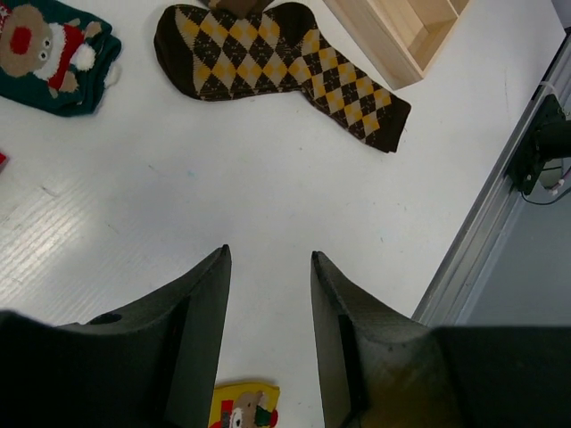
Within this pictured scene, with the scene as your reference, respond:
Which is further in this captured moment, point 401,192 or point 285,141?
point 401,192

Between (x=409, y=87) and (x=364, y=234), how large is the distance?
0.707 ft

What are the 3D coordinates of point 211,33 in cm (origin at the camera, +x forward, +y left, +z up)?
(33.0, 6.9, 17.4)

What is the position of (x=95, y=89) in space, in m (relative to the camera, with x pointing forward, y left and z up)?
(0.292, 0.159, 0.107)

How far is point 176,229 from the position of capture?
13.23 inches

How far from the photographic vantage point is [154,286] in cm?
32.8

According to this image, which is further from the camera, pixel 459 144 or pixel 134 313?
pixel 459 144

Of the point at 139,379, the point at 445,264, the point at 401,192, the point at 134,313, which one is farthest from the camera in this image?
the point at 445,264

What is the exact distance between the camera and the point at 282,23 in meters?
0.374

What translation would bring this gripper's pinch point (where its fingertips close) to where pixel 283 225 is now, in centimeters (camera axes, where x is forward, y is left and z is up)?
(24.2, -0.5, 0.8)

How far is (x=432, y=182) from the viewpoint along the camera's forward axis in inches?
19.83

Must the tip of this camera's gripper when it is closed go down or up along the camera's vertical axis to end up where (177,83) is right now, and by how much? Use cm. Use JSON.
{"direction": "up", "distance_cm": 13.8}

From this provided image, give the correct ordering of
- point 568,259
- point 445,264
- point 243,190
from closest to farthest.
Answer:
point 243,190 < point 445,264 < point 568,259

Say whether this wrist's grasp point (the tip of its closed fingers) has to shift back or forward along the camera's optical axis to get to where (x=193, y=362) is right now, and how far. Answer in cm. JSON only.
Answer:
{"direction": "back", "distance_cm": 6.0}

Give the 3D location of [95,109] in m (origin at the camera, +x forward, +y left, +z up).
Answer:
(0.290, 0.159, 0.090)

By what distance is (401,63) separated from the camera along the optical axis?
0.422m

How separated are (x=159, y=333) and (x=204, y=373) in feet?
0.147

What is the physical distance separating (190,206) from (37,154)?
13.2 cm

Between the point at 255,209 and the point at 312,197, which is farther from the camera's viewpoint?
the point at 312,197

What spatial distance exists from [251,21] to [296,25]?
0.178 feet

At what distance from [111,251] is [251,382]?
0.647 ft

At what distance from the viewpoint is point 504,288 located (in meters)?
0.588

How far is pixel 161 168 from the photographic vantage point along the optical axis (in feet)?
1.079

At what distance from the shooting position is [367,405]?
6.3 centimetres

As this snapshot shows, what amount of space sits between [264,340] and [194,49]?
303 mm

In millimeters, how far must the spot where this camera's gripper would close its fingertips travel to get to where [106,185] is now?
223

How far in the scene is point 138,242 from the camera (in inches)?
12.60
